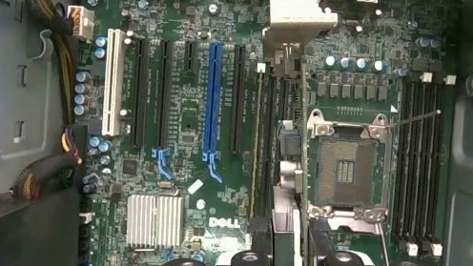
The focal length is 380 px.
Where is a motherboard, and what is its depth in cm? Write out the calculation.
Location: (199, 130)
Endpoints: (88, 143), (449, 135)
Size in pixels = √((449 − 88)² + (143 − 135)²) = 361 px
True size ≈ 30.5 cm
Depth = focal length × true size ÷ size in pixels = 380 × 30.5 ÷ 361 = 32.1 cm
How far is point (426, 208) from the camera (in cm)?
32.3
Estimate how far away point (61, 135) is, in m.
0.306
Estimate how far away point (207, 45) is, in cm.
31.5
